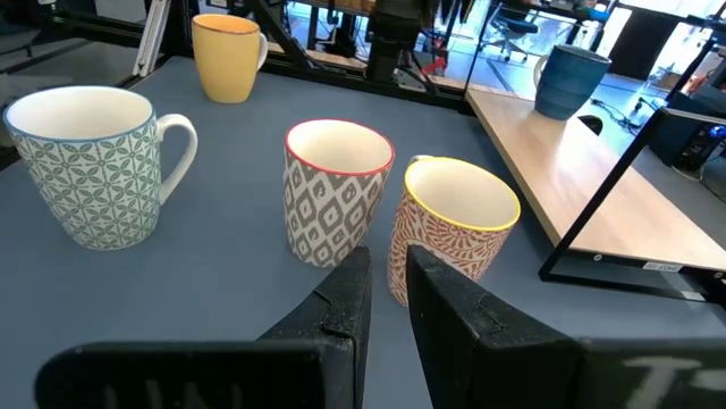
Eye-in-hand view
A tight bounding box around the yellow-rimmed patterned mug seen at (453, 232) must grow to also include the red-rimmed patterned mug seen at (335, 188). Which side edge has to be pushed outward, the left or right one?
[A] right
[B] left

B

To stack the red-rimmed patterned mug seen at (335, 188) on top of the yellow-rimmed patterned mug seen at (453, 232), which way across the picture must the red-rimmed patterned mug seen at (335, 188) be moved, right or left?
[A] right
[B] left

A

